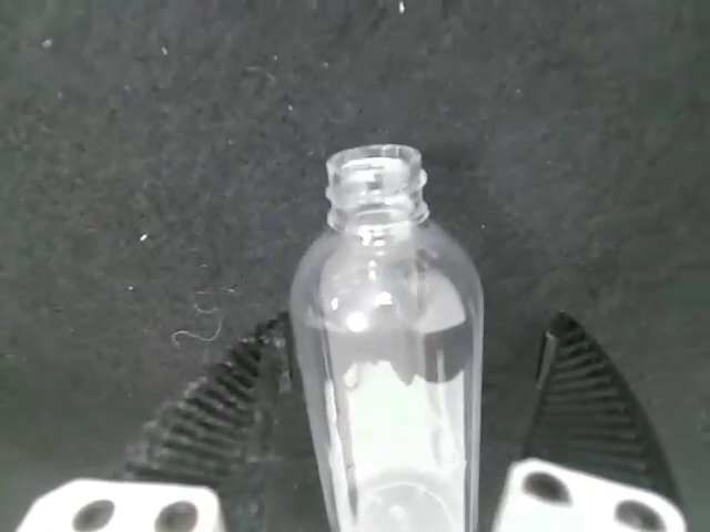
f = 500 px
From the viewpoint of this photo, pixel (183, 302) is 13.5 cm away.
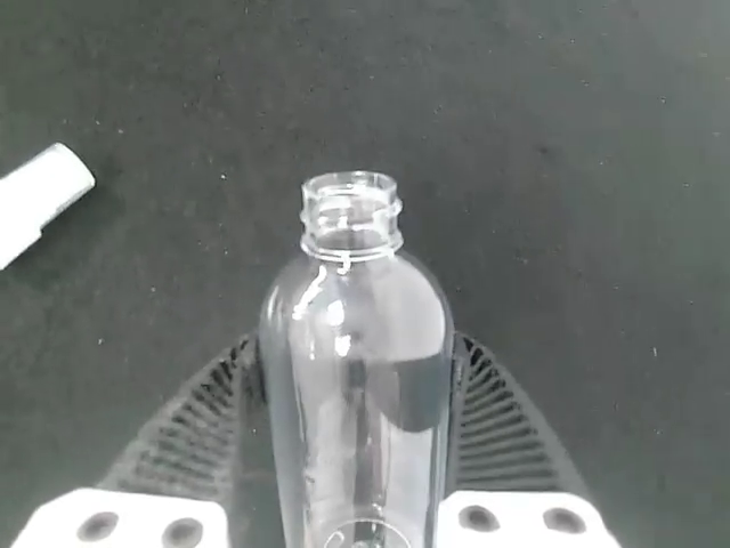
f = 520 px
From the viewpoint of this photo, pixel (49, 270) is 17.6 cm away.
